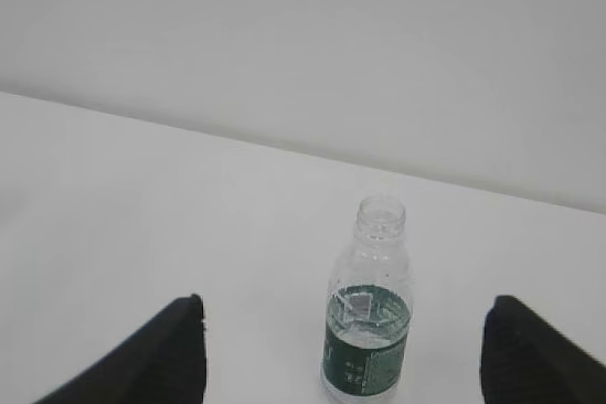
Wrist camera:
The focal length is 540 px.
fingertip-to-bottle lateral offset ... Right: 21mm.
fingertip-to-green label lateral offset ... Right: 16mm.
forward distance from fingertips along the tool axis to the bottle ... 187mm.
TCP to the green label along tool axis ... 190mm.
